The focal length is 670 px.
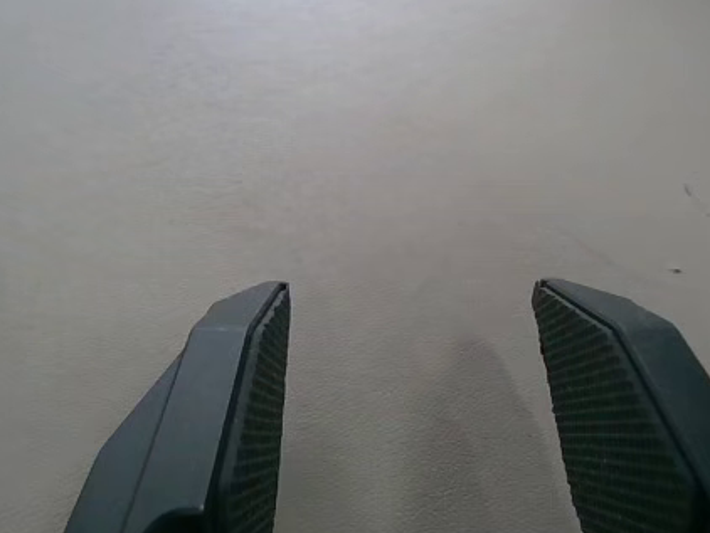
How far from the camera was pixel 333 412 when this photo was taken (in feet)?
0.352

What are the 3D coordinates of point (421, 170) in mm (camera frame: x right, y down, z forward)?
(15, -22, 150)

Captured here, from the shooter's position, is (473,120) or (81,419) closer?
(81,419)

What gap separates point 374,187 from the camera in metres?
0.145

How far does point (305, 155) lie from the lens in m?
0.151

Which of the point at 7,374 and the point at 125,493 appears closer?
the point at 125,493

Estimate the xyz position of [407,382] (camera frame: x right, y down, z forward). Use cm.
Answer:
(0.9, 2.0, 11.2)

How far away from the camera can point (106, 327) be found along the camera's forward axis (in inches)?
4.56

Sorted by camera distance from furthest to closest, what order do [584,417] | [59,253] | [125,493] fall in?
1. [59,253]
2. [584,417]
3. [125,493]

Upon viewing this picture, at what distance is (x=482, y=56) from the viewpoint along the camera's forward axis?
184 millimetres

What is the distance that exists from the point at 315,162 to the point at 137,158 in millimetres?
39

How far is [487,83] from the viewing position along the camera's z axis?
6.92 inches

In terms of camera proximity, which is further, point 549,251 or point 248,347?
point 549,251

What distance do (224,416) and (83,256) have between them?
0.073m

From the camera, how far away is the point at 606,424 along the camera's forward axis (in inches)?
3.06

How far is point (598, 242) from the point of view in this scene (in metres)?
0.139

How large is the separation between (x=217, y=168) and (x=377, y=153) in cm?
3.6

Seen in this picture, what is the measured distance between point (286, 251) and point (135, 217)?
32 mm

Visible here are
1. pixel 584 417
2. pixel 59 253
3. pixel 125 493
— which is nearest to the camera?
pixel 125 493

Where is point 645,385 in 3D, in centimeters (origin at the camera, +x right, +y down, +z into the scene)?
(3.0, 1.3, 7.0)

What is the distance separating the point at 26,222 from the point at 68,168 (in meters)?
0.017

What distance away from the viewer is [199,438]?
6.5cm
